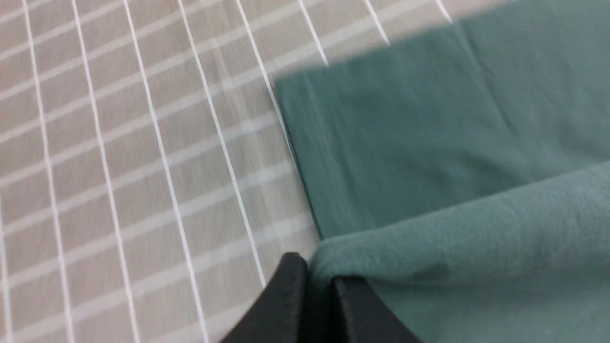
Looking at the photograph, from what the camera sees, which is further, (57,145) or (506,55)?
(57,145)

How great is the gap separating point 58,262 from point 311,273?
29.8 centimetres

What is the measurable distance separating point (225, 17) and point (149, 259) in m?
0.207

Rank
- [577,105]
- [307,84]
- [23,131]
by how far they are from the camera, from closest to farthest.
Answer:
[577,105] < [307,84] < [23,131]

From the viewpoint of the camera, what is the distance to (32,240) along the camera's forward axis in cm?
33.9

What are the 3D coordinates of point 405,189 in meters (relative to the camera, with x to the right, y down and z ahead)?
(0.067, 0.009, 0.289)

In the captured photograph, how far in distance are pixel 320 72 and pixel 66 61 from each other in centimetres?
23.4

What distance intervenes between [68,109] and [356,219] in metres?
0.265

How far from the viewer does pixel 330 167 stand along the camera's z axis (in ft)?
1.003

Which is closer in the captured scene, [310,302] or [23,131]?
[310,302]

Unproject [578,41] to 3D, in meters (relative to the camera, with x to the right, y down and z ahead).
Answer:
(0.182, -0.091, 0.289)

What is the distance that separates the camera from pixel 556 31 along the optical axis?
0.294 metres

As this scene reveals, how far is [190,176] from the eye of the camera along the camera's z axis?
328 mm

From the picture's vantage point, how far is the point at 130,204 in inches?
13.05

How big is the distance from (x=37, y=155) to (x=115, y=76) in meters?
0.092

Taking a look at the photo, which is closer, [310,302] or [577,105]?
[310,302]

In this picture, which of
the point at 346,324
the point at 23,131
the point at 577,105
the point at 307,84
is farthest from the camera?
the point at 23,131

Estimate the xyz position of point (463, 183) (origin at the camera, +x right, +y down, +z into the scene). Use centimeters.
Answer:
(10.2, 0.4, 27.9)

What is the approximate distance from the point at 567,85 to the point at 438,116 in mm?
84

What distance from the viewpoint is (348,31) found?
33.7cm

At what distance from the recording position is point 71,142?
36.0 cm

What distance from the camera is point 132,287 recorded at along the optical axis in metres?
0.311

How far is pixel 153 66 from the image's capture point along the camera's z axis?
0.366m
